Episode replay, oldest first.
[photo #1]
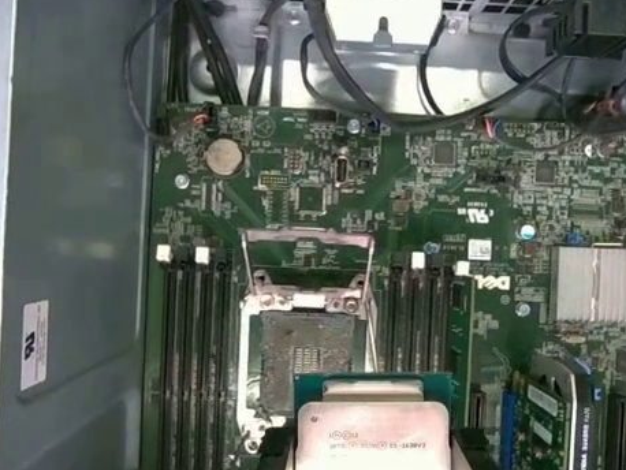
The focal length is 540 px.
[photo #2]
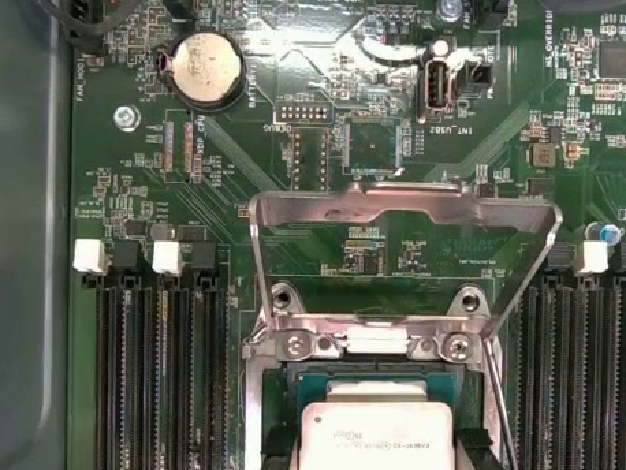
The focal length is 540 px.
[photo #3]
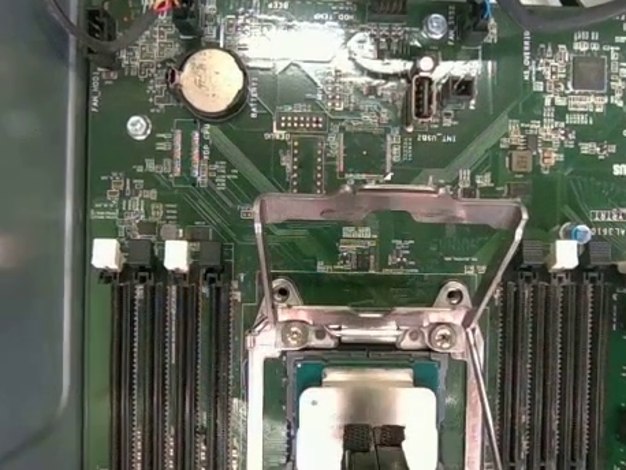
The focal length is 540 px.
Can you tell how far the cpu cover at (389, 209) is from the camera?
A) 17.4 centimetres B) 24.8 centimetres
A

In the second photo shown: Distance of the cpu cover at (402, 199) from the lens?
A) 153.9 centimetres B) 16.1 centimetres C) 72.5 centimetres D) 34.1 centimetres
B

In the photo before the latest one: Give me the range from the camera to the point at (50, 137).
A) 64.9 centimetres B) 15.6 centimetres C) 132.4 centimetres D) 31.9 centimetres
B

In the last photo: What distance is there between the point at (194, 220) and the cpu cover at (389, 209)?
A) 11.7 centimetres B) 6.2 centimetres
B

